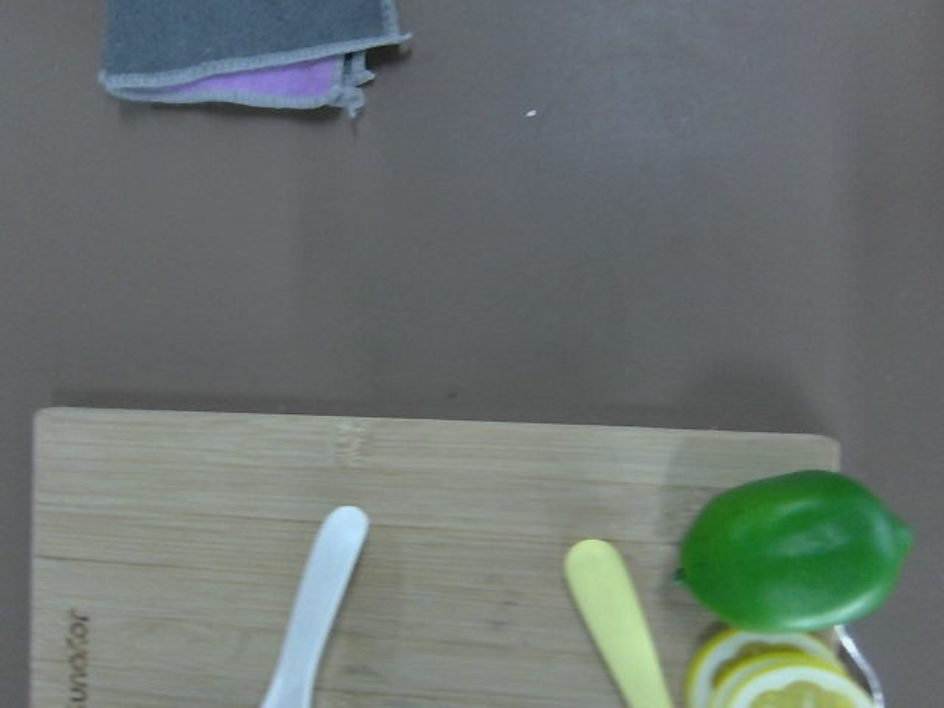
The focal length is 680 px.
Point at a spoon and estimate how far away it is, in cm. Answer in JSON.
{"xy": [339, 542], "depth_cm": 27.0}
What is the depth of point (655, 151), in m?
0.278
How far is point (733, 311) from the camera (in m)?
0.273
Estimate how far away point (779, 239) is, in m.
0.271
